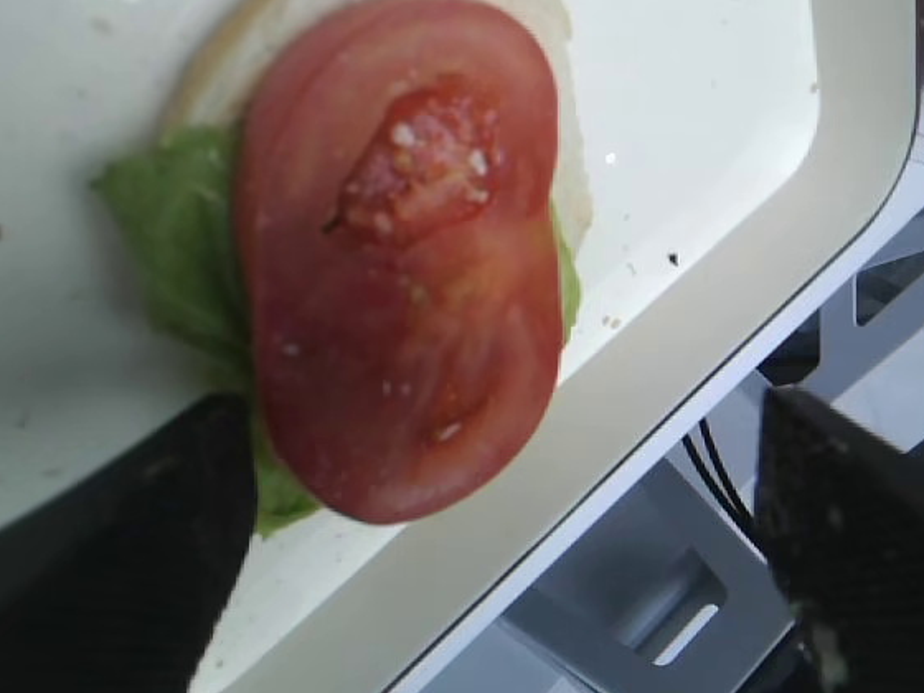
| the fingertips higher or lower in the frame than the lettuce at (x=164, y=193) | Lower. |
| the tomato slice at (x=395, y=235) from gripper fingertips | 1.5 inches. |
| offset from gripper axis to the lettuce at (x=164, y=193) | Left by 1.9 inches, up by 1.5 inches. |
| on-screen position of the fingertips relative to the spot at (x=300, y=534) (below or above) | Above. |
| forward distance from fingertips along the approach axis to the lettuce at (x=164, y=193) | 0.3 inches. |
